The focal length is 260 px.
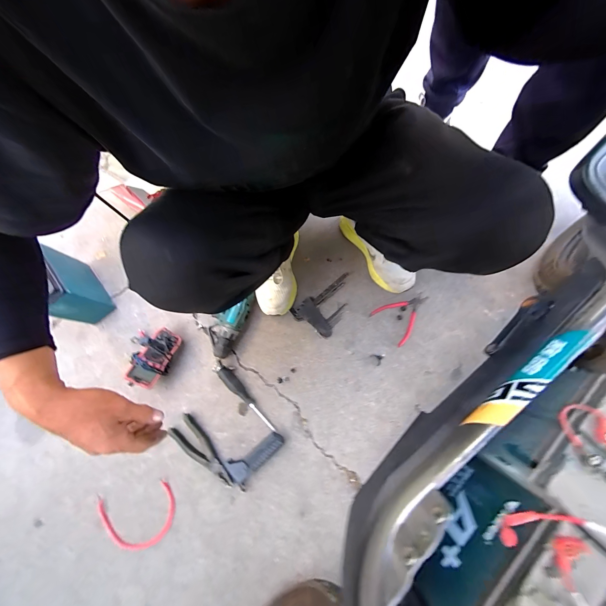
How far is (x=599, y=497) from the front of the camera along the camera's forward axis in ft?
0.890

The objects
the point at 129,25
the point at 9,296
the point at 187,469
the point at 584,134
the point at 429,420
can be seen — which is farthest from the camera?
the point at 187,469

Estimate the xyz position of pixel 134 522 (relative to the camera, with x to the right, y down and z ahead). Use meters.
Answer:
(-0.367, 0.478, 0.559)

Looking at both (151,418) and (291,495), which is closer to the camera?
(151,418)

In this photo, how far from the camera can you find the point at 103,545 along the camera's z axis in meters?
0.546

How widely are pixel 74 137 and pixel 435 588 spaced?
0.600m

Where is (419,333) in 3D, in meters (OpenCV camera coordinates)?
(0.289, 0.075, 0.638)

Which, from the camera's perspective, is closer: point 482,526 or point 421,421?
point 482,526

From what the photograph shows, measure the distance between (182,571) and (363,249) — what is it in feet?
2.729

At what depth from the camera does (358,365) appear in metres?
0.627

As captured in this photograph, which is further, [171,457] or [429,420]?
[171,457]

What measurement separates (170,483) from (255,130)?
713 mm

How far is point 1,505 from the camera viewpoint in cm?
57.7

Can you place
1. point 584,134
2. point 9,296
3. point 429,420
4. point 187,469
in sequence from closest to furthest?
point 9,296 < point 429,420 < point 584,134 < point 187,469

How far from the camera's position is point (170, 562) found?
0.548 meters

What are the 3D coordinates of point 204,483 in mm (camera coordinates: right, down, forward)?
(-222, 408, 583)

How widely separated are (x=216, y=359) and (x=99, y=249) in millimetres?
507

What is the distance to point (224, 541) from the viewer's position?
557 mm

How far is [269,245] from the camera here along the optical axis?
37.2cm

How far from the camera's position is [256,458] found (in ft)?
1.865

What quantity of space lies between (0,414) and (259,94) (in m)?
0.981

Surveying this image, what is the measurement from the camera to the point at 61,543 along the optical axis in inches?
21.63

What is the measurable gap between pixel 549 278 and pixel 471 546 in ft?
1.844
